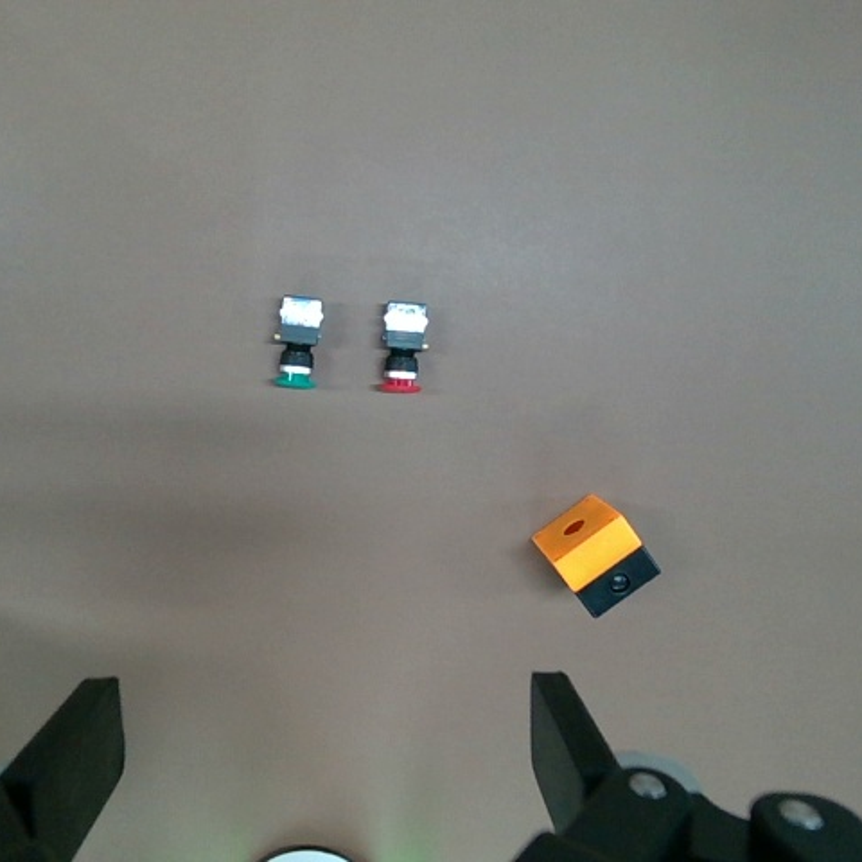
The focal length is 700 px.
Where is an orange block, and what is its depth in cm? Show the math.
Location: (589, 537)
Endpoints: (553, 566), (621, 516)
Span in the image = √((621 - 553)² + (566 - 516)²) = 84 px
Actual span ≈ 7.1 cm
Depth = focal length · actual span / span in the image = 700 · 7.1 / 84 = 59.2 cm
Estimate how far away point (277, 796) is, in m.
0.706
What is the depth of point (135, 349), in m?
0.620
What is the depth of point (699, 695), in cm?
70.2
